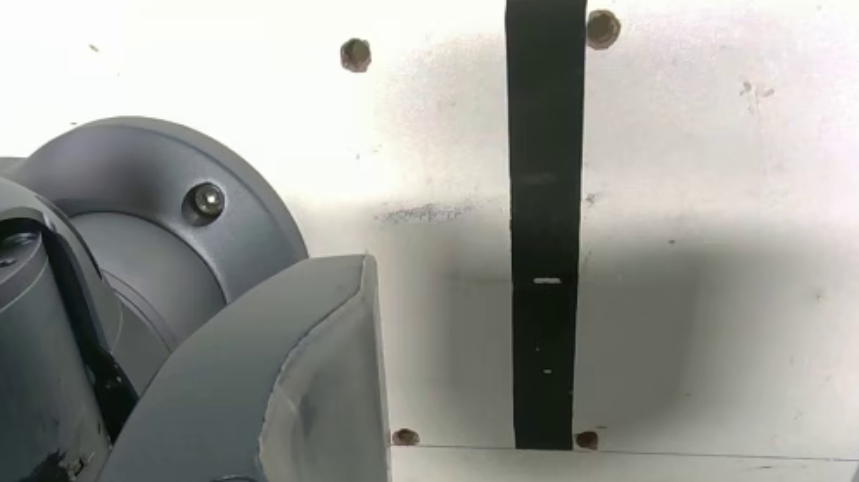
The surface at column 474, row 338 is 0.0 in above the tabletop.
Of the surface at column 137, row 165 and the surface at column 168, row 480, the surface at column 137, row 165 is lower.
